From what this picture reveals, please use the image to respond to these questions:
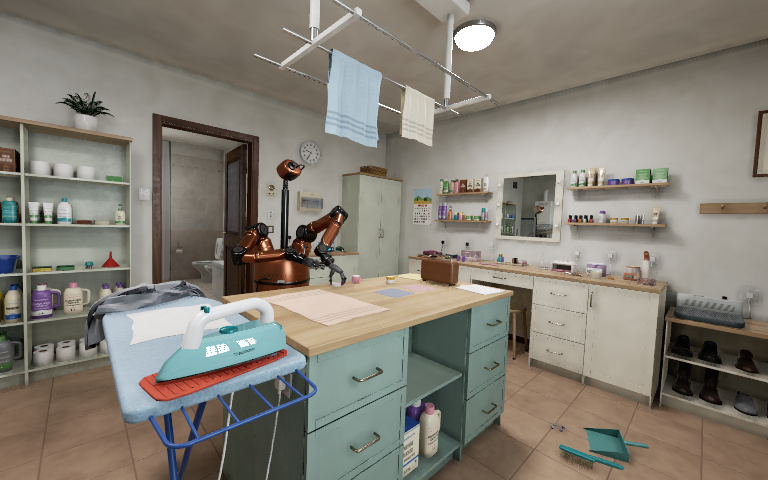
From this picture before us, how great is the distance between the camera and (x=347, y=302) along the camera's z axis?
147.0cm

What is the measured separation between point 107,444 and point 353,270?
8.734ft

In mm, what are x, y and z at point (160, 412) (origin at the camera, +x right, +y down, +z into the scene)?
(-428, 330, 600)

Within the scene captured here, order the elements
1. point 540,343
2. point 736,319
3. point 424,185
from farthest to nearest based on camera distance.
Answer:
1. point 424,185
2. point 540,343
3. point 736,319

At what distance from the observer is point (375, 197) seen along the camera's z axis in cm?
429.4

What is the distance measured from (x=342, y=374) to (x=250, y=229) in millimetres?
1459

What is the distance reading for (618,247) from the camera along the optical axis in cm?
279.3

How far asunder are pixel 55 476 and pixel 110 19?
283.9cm

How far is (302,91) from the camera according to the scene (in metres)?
3.38

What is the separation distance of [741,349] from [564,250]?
133.3 centimetres

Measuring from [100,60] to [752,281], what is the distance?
5.29 m

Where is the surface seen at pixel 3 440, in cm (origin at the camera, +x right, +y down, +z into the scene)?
(-203.8, 107.4, 167.9)

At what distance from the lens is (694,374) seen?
96.18 inches

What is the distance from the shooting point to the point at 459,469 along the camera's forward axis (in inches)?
63.04

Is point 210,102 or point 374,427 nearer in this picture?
point 374,427

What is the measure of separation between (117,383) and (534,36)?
2903 millimetres

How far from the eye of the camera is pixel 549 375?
2.68 meters

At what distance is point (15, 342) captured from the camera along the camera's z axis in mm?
2229

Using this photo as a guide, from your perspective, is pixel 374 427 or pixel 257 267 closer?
pixel 374 427

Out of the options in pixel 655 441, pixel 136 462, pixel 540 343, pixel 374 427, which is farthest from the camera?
pixel 540 343

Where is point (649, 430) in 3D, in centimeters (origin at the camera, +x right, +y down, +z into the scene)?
(167.7, 120.3, 198.0)

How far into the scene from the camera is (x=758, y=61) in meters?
2.21
